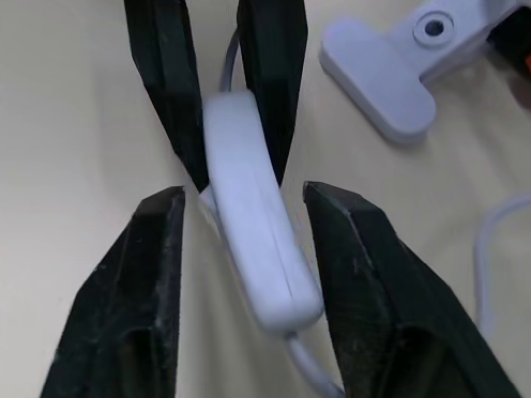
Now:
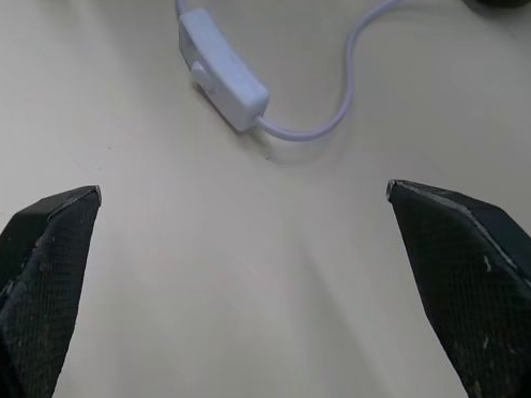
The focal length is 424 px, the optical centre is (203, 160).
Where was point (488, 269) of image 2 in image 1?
on the gripper
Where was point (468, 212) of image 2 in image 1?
on the gripper
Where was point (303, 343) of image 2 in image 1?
out of view
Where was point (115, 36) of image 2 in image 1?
hidden
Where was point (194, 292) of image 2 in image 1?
out of view
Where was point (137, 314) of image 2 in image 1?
out of view
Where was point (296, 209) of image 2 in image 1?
out of view
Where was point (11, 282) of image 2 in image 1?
on the gripper
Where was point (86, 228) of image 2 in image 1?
on the gripper
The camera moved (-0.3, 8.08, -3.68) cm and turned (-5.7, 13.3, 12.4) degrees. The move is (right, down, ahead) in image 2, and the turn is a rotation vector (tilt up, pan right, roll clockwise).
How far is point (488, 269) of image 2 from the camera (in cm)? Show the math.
Match in image 1: it moves with the camera, so can't triangulate
Depth ≈ 6.7 cm
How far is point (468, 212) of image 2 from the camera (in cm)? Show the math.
Match in image 1: it moves with the camera, so can't triangulate
Depth ≈ 7.4 cm
